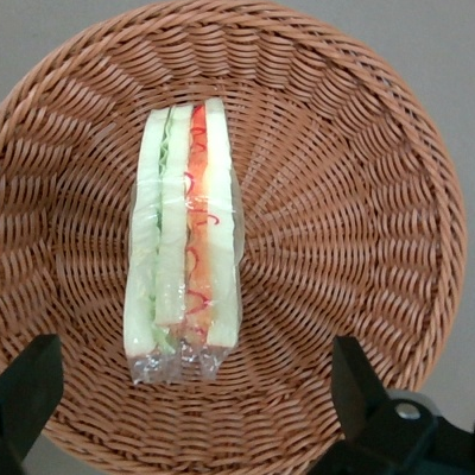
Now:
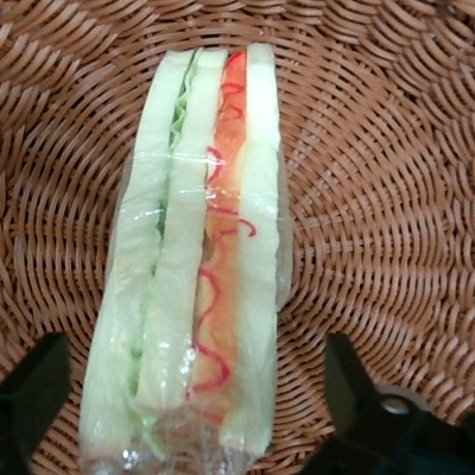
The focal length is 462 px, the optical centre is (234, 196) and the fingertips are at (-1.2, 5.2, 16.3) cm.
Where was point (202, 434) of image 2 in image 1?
[195, 339]
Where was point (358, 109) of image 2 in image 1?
[290, 133]
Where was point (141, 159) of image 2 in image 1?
[142, 185]
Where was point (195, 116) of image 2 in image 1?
[174, 153]
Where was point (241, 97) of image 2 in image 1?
[204, 137]
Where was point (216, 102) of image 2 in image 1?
[188, 142]
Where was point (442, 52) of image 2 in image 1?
[337, 89]
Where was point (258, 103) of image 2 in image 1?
[214, 140]
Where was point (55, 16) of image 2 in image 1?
[74, 97]
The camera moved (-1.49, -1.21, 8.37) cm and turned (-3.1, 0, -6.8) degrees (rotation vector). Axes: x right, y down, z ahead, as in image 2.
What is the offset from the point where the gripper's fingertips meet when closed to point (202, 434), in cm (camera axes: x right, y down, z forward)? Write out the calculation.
In image 1: (195, 339)
Lens distortion: small
Corrected for the turn = (195, 339) rotated by (3.1, 0, 6.8) degrees = (181, 307)
Parallax in y = 307 - 434 = -127 px
Pixels from centre = 307 - 196 = 111 px
Depth = (focal length * move down - pixels from centre * move ahead) / parallax = (462 * (-1.21) - 111 * 8.37) / (-127) = (-559.02 - 929.07) / (-127) = -1488.09 / (-127) = 11.7 cm
Right of the camera = (x - centre x) * depth / focal length = (202 - 234) * 11.7 / 462 = -0.8 cm
Down from the camera = (y - centre y) * depth / focal length = (434 - 196) * 11.7 / 462 = 6.0 cm
Offset = (right, down, depth) - fingertips = (-0.8, 6.0, 11.7) - (-1.2, 5.2, 16.3) = (0.4, 0.8, -4.6) cm
Would the fingertips close on that exact spot? maybe
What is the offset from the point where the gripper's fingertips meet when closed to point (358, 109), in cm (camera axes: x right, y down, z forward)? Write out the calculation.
In image 1: (290, 133)
Lens distortion: small
Corrected for the turn = (290, 133) rotated by (3.1, 0, 6.8) degrees = (299, 115)
Parallax in x = 299 - 358 = -59 px
Pixels from centre = 299 - 234 = 65 px
Depth = (focal length * move right - pixels from centre * move ahead) / parallax = (462 * (-1.49) - 65 * 8.37) / (-59) = (-688.38 - 544.05) / (-59) = -1232.43 / (-59) = 20.9 cm
Right of the camera = (x - centre x) * depth / focal length = (358 - 234) * 20.9 / 462 = 5.6 cm
Down from the camera = (y - centre y) * depth / focal length = (109 - 196) * 20.9 / 462 = -3.9 cm
Offset = (right, down, depth) - fingertips = (5.6, -3.9, 20.9) - (-1.2, 5.2, 16.3) = (6.8, -9.1, 4.6) cm
Would the fingertips close on that exact spot? no
